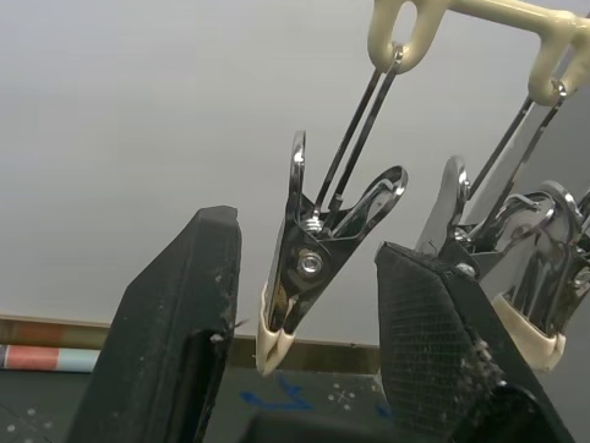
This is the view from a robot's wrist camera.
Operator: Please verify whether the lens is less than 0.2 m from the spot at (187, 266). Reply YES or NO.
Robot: YES
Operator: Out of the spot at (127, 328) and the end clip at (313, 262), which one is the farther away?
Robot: the end clip at (313, 262)
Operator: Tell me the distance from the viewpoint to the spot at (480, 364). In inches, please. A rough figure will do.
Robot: ~3 in
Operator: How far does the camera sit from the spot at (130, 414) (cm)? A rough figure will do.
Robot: ~6 cm
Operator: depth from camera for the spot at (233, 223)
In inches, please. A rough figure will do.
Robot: ~4 in
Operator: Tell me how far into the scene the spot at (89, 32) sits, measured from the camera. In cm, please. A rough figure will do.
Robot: ~59 cm
